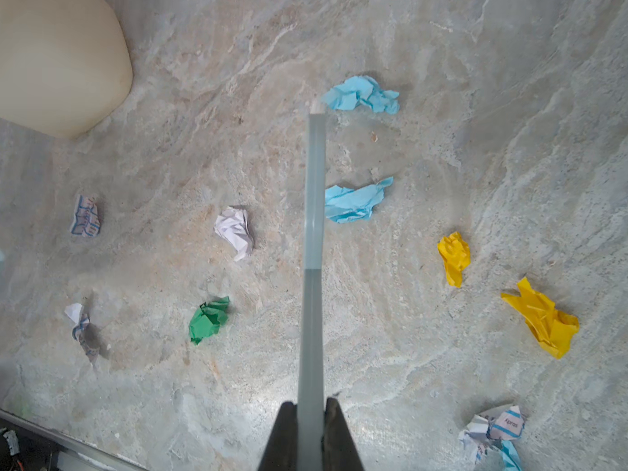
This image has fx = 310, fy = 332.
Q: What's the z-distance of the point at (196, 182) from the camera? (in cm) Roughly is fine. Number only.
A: 41
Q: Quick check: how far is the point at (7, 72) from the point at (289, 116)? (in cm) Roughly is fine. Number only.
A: 33
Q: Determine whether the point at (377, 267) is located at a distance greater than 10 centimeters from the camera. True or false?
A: true
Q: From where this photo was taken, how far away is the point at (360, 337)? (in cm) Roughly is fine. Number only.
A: 32
